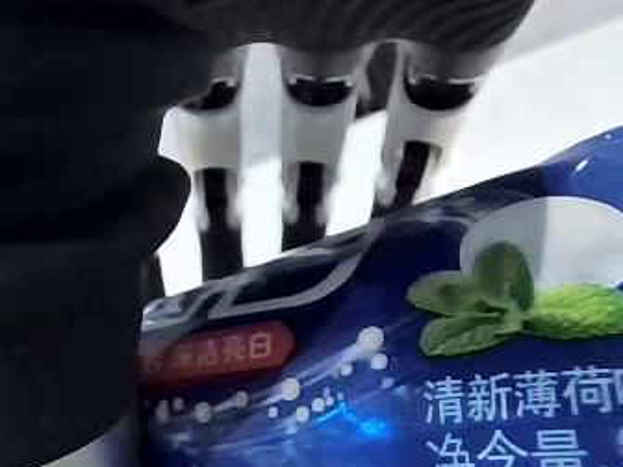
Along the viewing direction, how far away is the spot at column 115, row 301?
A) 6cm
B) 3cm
A)
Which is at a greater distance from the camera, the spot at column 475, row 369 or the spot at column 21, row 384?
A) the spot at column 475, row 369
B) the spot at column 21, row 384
A)
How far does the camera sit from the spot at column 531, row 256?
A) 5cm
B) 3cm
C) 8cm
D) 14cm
C)
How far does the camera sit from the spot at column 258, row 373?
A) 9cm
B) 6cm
A)
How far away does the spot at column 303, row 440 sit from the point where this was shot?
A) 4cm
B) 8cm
B)
